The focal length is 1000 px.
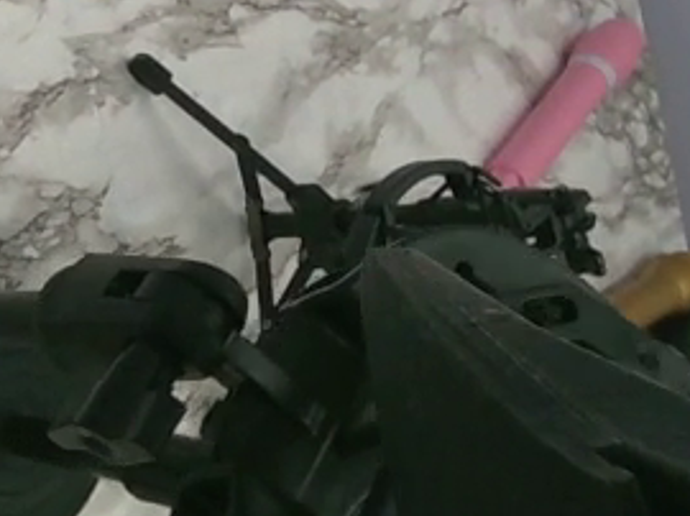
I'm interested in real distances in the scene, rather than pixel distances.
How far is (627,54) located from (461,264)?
1.705 feet

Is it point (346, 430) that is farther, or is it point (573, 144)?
point (573, 144)

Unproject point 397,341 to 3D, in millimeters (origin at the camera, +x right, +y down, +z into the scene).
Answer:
(6, 11, 136)

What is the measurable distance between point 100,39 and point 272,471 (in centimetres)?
36.2

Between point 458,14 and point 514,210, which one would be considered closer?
point 514,210

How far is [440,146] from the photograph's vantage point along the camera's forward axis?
68.3cm

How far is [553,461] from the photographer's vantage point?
0.089m

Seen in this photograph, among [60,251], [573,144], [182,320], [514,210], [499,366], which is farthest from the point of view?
[573,144]

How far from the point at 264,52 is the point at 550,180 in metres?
0.300

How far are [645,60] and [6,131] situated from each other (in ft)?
2.105

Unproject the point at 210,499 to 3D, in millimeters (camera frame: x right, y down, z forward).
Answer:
(-21, 38, 161)

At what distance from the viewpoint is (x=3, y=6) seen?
43.5 cm

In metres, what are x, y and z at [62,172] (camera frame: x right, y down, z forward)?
(-0.133, -0.040, 0.459)

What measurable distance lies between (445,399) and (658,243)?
0.828 meters

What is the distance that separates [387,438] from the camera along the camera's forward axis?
142 mm

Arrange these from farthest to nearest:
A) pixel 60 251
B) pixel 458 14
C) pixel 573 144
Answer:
pixel 573 144 → pixel 458 14 → pixel 60 251

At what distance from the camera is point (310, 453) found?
0.545 feet

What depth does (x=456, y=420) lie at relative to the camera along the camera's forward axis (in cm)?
11.3

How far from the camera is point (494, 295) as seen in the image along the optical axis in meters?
0.316

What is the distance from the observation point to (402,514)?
13.7cm

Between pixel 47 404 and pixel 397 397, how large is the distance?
0.329 meters

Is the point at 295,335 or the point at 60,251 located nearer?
the point at 295,335

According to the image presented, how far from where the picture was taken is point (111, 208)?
48.0 centimetres
